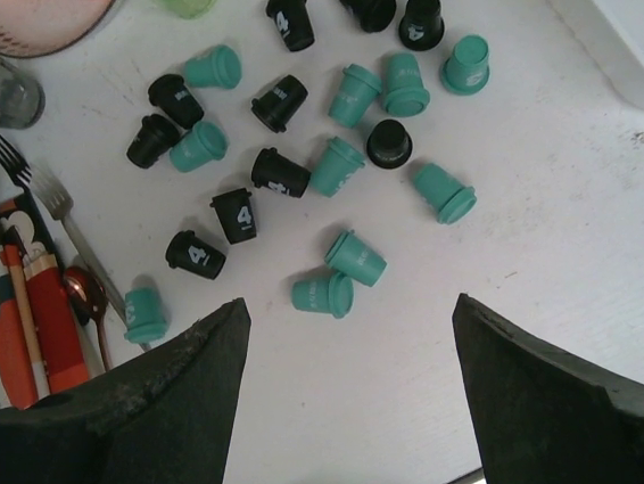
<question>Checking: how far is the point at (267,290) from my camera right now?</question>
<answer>38.8 cm</answer>
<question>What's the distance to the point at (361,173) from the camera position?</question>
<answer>37.3 cm</answer>
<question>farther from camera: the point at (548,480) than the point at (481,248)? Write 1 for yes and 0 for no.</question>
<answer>0</answer>
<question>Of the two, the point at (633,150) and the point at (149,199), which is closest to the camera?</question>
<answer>the point at (633,150)</answer>
